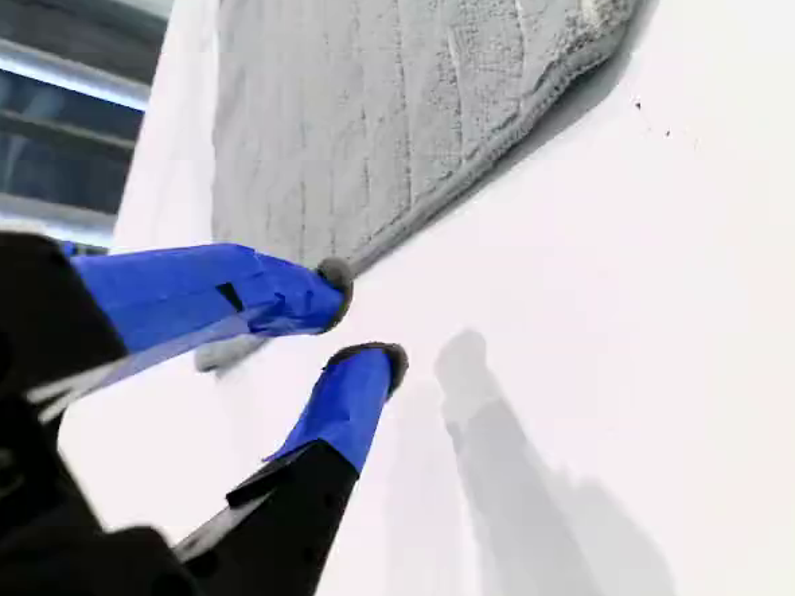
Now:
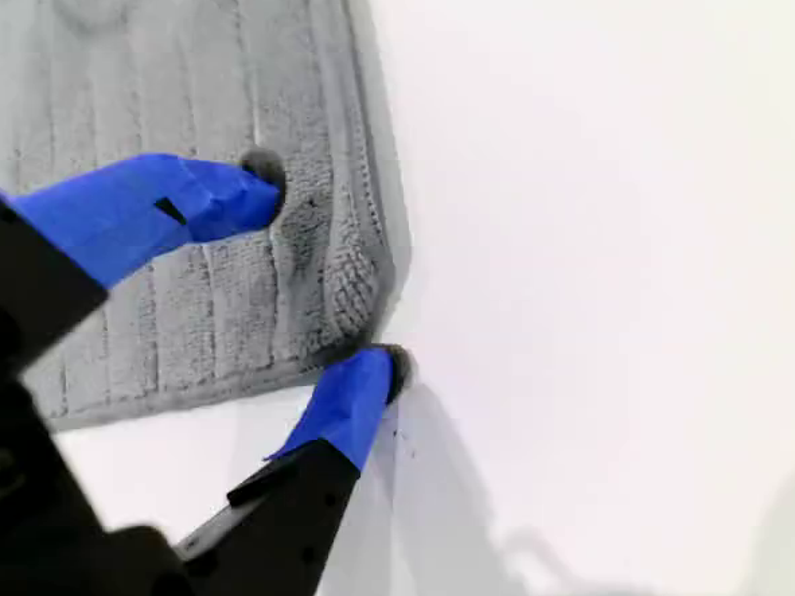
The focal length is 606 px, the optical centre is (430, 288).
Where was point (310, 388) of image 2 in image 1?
[559, 141]
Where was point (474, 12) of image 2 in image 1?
out of view
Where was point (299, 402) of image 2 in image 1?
[546, 163]
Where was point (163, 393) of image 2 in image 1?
[401, 216]
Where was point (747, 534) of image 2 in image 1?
out of view
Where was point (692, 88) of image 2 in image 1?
out of view
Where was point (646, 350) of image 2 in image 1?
out of view
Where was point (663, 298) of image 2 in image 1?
out of view
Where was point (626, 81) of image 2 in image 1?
out of view
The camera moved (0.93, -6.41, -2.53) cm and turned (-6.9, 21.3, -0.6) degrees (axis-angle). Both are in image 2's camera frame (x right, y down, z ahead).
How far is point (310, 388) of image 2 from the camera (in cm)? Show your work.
Same point in image 1: (559, 141)
Lens distortion: small
Corrected for the turn = (559, 141) rotated by (6.9, -21.3, 0.6) degrees = (333, 62)
Parallax in y = 62 - 388 = -326 px
Pixels from centre = 62 - 288 = -226 px
Depth = (focal length * move down - pixels from centre * move ahead) / parallax = (606 * (-6.41) - (-226) * (-2.53)) / (-326) = (-3884.46 - 571.78) / (-326) = -4456.24 / (-326) = 13.7 cm
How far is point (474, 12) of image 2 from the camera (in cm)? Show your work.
Same point in image 1: out of view, so can't triangulate
Depth ≈ 12.0 cm
